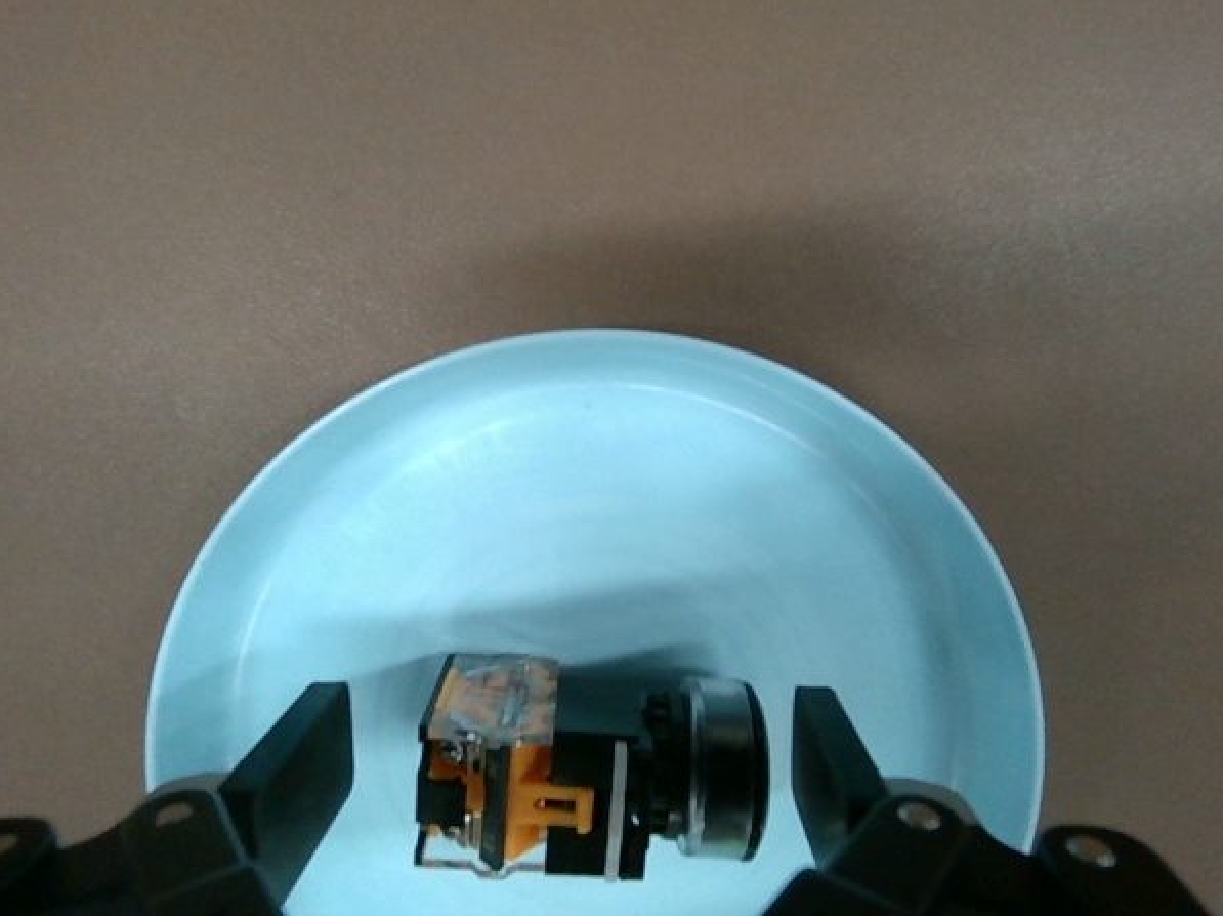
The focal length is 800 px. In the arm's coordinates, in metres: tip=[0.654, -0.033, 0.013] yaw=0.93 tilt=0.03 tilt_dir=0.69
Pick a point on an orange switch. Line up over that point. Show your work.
Orange switch: pixel (574, 773)
Where the gripper would land: (571, 733)
Offset right in the picture ≈ 0.001 m
Offset up in the picture ≈ -0.002 m
Picture right, in the arm's axes = (cos(yaw), sin(yaw)) = (cos(0.93), sin(0.93)) = (0.598, 0.802)
Picture up, in the arm's axes = (-sin(yaw), cos(yaw)) = (-0.802, 0.598)
Move = offset right * picture right + offset up * picture up = 0.001 * (0.598, 0.802) + (-0.002) * (-0.802, 0.598) = (0.002, 0.000) m
Goal = tip + move = (0.654, -0.033) + (0.002, 0.000) = (0.656, -0.033) m
Length of the move = sqrt(0.002^2 + 0.000^2) = 0.002 m
Lined up already (within 0.02 m)? 0.002 < 0.02, so yes
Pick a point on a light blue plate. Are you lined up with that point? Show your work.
Light blue plate: pixel (574, 445)
Where the gripper would land: (571, 733)
Offset right in the picture ≈ 0.002 m
Offset up in the picture ≈ 0.059 m
Picture right, in the arm's axes = (cos(yaw), sin(yaw)) = (cos(0.93), sin(0.93)) = (0.598, 0.802)
Picture up, in the arm's axes = (-sin(yaw), cos(yaw)) = (-0.802, 0.598)
Move = offset right * picture right + offset up * picture up = 0.002 * (0.598, 0.802) + 0.059 * (-0.802, 0.598) = (-0.046, 0.037) m
Goal = tip + move = (0.654, -0.033) + (-0.046, 0.037) = (0.608, 0.004) m
Length of the move = sqrt((-0.046)^2 + 0.037^2) = 0.059 m
Lined up (within 0.02 m)? 0.059 >= 0.02, so no
